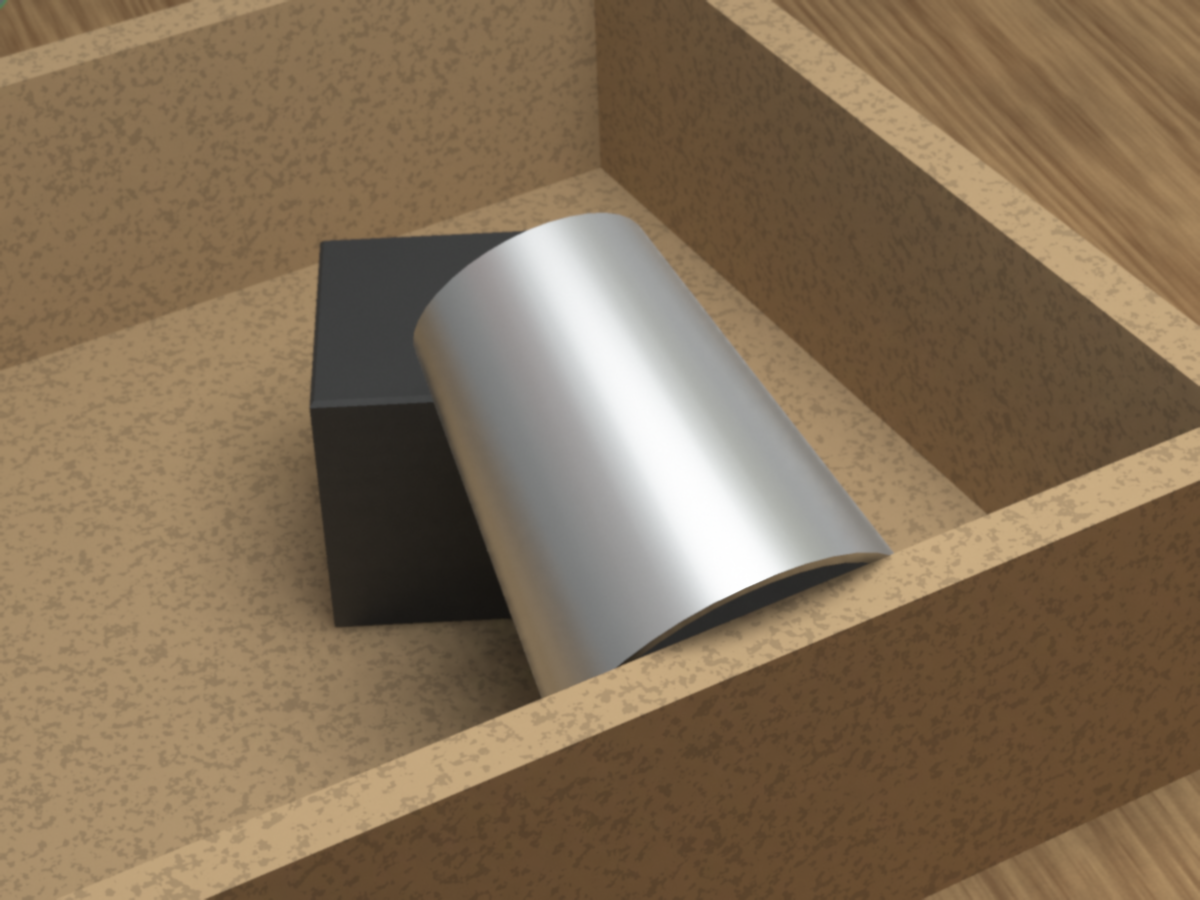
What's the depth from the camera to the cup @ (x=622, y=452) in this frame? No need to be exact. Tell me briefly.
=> 513 mm or so.
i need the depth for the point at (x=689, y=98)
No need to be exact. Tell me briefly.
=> Roughly 699 mm.
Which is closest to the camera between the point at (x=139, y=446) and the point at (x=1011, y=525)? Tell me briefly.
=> The point at (x=1011, y=525) is nearer.
